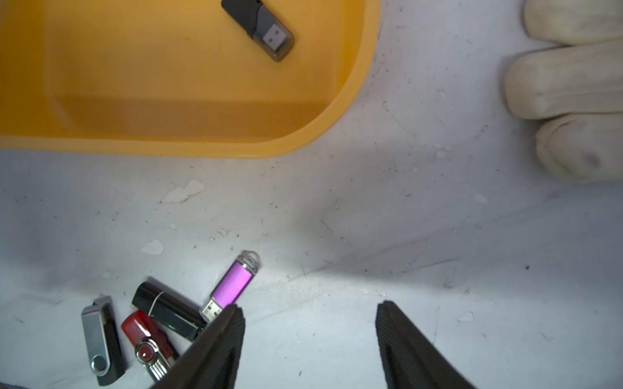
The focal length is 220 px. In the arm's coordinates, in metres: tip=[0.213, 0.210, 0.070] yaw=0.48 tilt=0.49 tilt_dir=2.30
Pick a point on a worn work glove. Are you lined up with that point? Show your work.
Worn work glove: pixel (565, 84)
Going straight down, the gripper lands at: (320, 269)
Error right in the picture ≈ 0.140 m
Error up in the picture ≈ 0.108 m
Picture right, in the arm's axes = (cos(yaw), sin(yaw)) = (cos(0.48), sin(0.48)) = (0.887, 0.462)
Picture up, in the arm's axes = (-sin(yaw), cos(yaw)) = (-0.462, 0.887)
Move = error right × picture right + error up × picture up = 0.140 × (0.887, 0.462) + 0.108 × (-0.462, 0.887) = (0.074, 0.160) m
Goal = tip + move = (0.213, 0.210) + (0.074, 0.160) = (0.287, 0.370) m
Length of the move = √(0.074² + 0.160²) = 0.176 m
Lined up (within 0.02 m)? 0.176 ≥ 0.02, so no
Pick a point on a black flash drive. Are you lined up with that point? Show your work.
Black flash drive: pixel (258, 29)
Going straight down, the gripper lands at: (320, 269)
Error right in the picture ≈ -0.040 m
Error up in the picture ≈ 0.150 m
Picture right, in the arm's axes = (cos(yaw), sin(yaw)) = (cos(0.48), sin(0.48)) = (0.887, 0.462)
Picture up, in the arm's axes = (-sin(yaw), cos(yaw)) = (-0.462, 0.887)
Move = error right × picture right + error up × picture up = -0.040 × (0.887, 0.462) + 0.150 × (-0.462, 0.887) = (-0.105, 0.115) m
Goal = tip + move = (0.213, 0.210) + (-0.105, 0.115) = (0.108, 0.325) m
Length of the move = √((-0.105)² + 0.115²) = 0.156 m
Lined up (within 0.02 m)? 0.156 ≥ 0.02, so no
